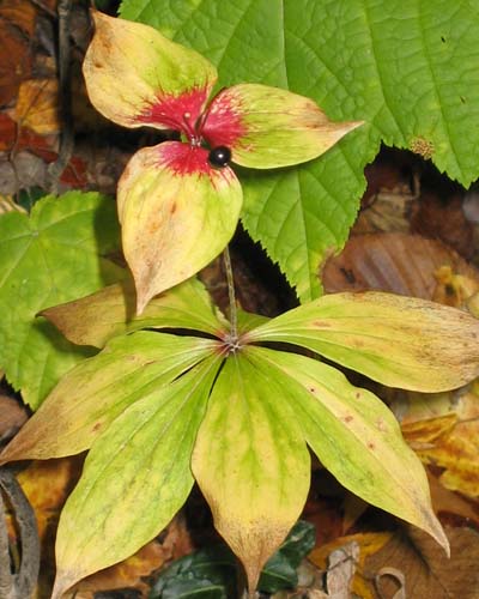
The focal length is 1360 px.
Q1. will need to grip the plant stem @ <231, 295>, how wide is it
A1. Close to 0.2 centimetres.

Q2. Before I do anything, I need to know how wide the leaf with red blotch @ <174, 215> is.
A2. My estimate is 3.1 centimetres.

Q3. length the pointed leaf @ <252, 464> please
A3. Looks like 6.7 centimetres.

Q4. Does the pointed leaf @ <252, 464> measure wider than 2 centimetres across? Yes or no?
A4. Yes.

